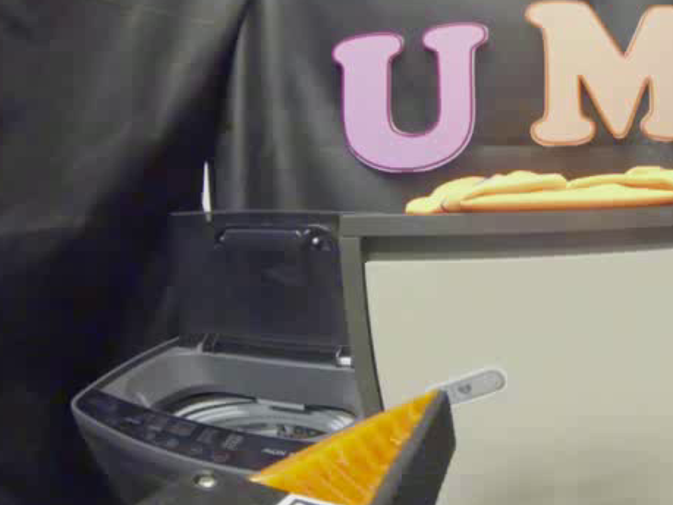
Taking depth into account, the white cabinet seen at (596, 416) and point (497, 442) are 8 cm apart.
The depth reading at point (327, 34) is 89 cm.
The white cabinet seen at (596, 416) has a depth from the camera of 30 cm.
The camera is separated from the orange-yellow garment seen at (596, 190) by 28 cm.
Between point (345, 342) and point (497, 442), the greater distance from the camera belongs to point (345, 342).
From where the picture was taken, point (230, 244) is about 70 cm away.
